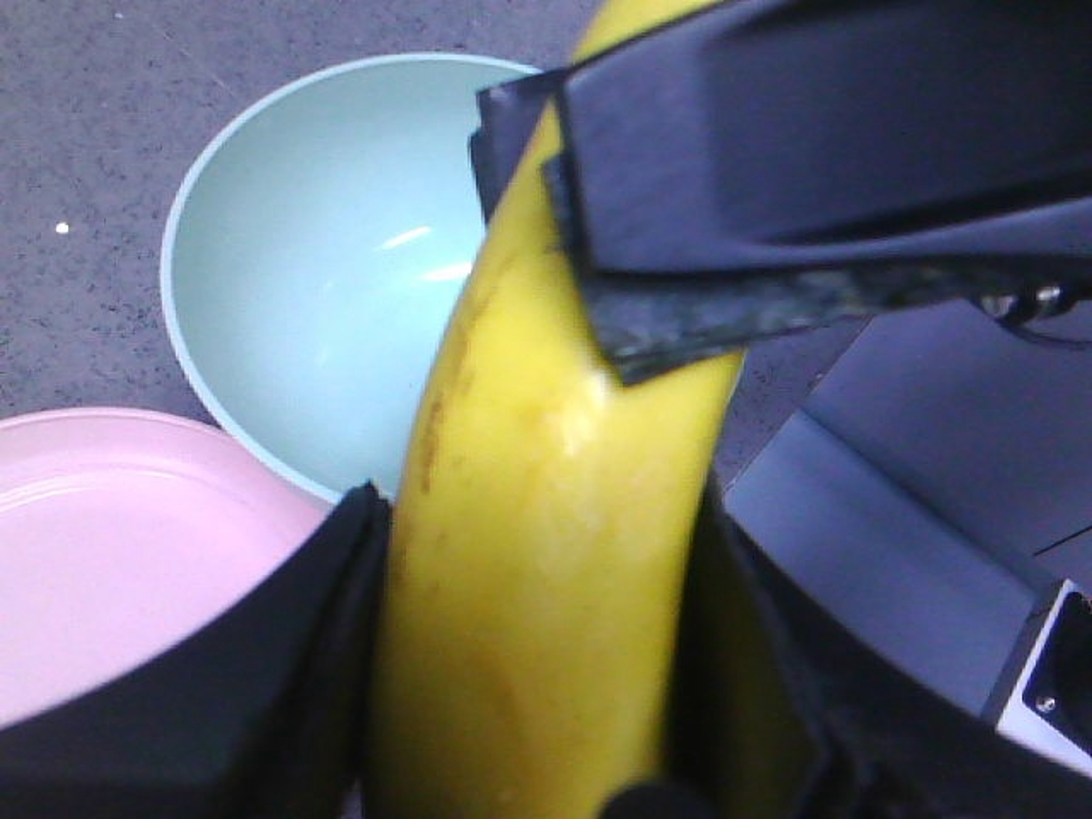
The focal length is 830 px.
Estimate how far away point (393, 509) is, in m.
0.11
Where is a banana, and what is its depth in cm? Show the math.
Position in the image: (551, 490)
Opposite edges: (407, 454), (695, 511)
Size in pixels = √((695 − 407)² + (511 − 454)²) = 294 px
Physical size ≈ 3.6 cm
Distance = focal length × physical size / size in pixels = 830 × 3.6 / 294 = 10.2 cm
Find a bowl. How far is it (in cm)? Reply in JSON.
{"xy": [325, 234], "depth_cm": 34.9}
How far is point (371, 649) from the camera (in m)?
0.10
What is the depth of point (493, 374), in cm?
9.7
